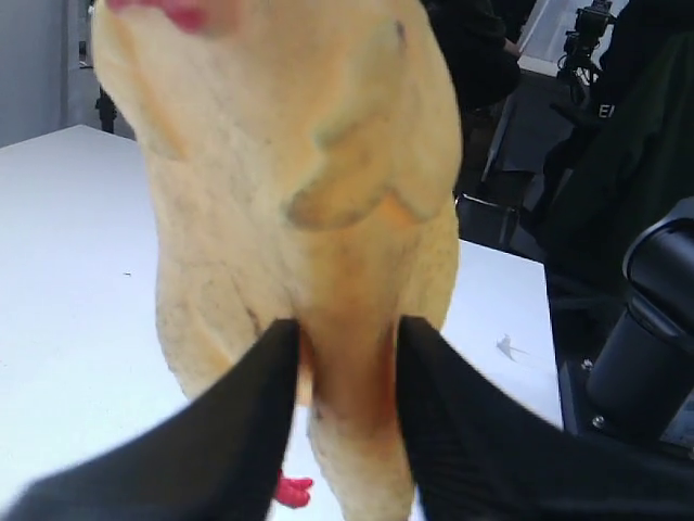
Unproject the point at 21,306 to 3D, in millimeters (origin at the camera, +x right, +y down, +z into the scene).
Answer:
(-252, 54, 419)

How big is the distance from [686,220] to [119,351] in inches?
16.40

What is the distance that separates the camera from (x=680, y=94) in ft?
3.92

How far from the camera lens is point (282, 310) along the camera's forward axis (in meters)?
0.12

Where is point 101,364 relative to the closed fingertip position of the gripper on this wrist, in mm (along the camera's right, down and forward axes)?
(-177, 60, 267)

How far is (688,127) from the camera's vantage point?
47.53 inches

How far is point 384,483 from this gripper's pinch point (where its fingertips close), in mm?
27

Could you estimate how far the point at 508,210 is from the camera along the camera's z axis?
3.04 metres

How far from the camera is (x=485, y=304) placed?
0.57m

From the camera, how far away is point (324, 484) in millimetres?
336

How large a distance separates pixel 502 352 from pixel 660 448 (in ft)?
0.48

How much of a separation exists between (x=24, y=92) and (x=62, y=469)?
794 millimetres

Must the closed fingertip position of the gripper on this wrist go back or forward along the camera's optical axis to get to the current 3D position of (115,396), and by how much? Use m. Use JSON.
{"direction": "forward", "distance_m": 0.245}

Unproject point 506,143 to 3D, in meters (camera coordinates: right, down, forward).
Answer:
(1.016, -0.582, 3.364)

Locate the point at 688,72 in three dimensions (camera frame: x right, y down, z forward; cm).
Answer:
(74.9, -35.9, 117.8)

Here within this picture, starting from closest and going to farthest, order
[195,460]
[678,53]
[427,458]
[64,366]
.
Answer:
[195,460], [427,458], [64,366], [678,53]

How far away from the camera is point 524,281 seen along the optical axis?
0.63 meters

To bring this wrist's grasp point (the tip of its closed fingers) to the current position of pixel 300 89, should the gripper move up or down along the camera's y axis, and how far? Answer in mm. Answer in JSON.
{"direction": "up", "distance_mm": 57}

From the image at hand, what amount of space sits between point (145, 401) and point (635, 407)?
34.6 cm

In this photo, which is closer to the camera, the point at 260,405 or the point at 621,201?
the point at 260,405

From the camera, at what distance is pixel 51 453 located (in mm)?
318

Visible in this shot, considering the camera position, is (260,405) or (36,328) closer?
(260,405)

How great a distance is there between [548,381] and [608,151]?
3.346 feet

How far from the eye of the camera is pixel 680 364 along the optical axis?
1.192 feet

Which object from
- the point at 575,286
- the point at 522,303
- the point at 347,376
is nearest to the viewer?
the point at 347,376

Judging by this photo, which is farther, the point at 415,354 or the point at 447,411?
the point at 415,354

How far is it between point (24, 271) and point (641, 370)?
1.610ft
